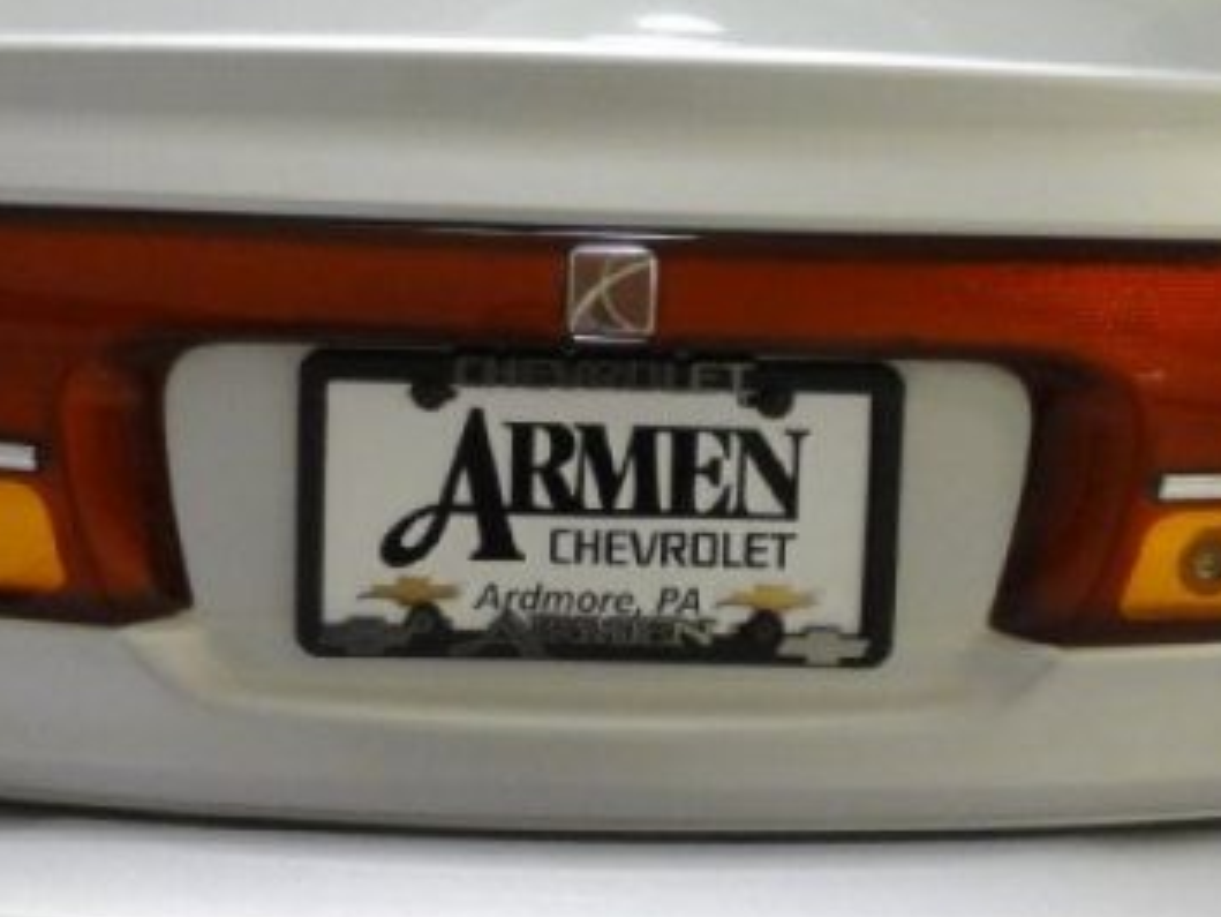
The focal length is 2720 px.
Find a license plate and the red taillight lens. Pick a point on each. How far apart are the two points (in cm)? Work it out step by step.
License plate: at (593, 506), depth ≈ 147.9 cm
Red taillight lens: at (84, 327), depth ≈ 145.1 cm
Difference across the image ≈ 28.8 cm
Depth difference = 147.9 - 145.1 = 2.8 cm
Straight-line distance = √(difference across the image² + depth difference²) = √(28.8² + 2.8²) = 28.9 cm
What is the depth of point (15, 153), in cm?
144.1
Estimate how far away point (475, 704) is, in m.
1.510
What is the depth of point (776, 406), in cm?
146.1
